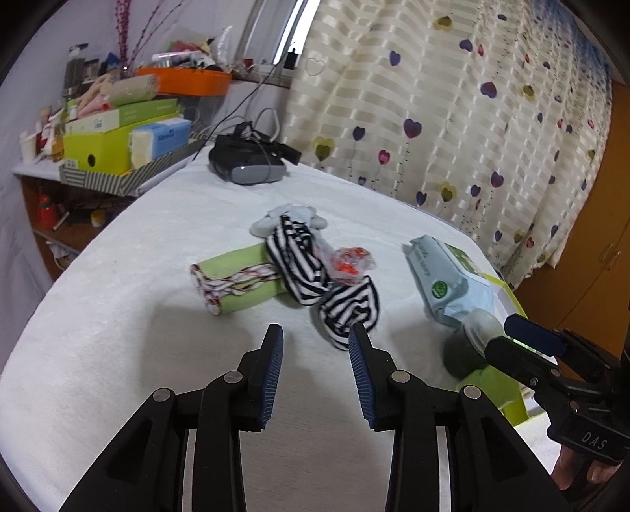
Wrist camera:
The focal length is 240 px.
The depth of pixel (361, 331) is 11.0 centimetres.
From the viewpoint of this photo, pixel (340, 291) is 22.4 centimetres away.
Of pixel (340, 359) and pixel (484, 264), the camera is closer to pixel (340, 359).
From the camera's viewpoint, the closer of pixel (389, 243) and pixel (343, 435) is pixel (343, 435).
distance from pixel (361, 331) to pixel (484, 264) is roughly 57.5 centimetres
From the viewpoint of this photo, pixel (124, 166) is 32.4 centimetres away.
